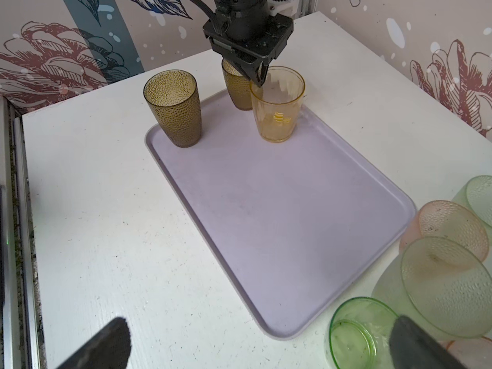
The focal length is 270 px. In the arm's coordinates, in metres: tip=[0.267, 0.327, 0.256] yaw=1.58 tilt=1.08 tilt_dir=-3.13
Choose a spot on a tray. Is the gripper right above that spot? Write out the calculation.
Tray: pixel (272, 208)
Spot straight below the gripper: (261, 361)
Offset right in the image ~ 0.020 m
Offset up in the image ~ 0.177 m
Image right, in the arm's axes = (cos(yaw), sin(yaw)) = (cos(1.58), sin(1.58)) = (-0.009, 1.000)
Image up, in the arm's axes = (-sin(yaw), cos(yaw)) = (-1.000, -0.009)
Move = offset right * image right + offset up * image up = 0.020 * (-0.009, 1.000) + 0.177 * (-1.000, -0.009) = (-0.177, 0.018) m
Goal = tip + move = (0.267, 0.327) + (-0.177, 0.018) = (0.090, 0.345) m
Distance to move = sqrt((-0.177)**2 + 0.018**2) = 0.178 m
Lined up (within 0.02 m)? 0.178 >= 0.02, so no
